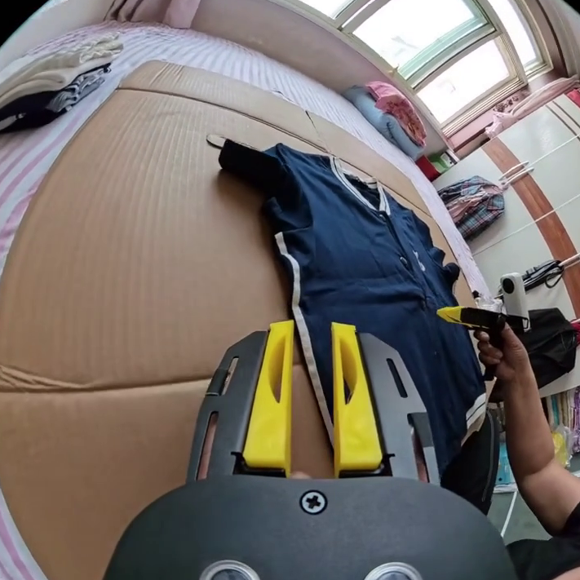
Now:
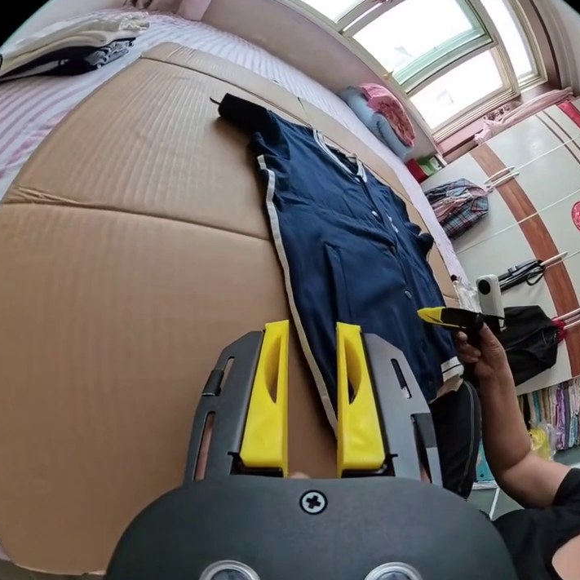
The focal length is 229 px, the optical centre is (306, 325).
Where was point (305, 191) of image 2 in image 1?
[332, 268]
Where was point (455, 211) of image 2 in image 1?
[471, 211]
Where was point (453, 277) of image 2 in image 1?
[475, 294]
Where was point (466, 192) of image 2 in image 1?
[481, 190]
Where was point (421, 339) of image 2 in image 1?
[448, 401]
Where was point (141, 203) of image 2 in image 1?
[151, 366]
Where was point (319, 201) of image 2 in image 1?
[348, 273]
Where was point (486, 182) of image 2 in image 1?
[501, 178]
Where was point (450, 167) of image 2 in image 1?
[463, 164]
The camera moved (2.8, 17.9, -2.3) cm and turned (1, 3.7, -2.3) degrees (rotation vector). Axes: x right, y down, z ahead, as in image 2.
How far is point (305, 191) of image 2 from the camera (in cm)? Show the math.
In image 1: (332, 268)
Lens distortion: too large to triangulate
Depth by eye ≈ 42.4 cm
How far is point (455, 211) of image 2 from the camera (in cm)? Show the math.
In image 1: (471, 211)
Lens distortion: too large to triangulate
Depth by eye ≈ 245.6 cm
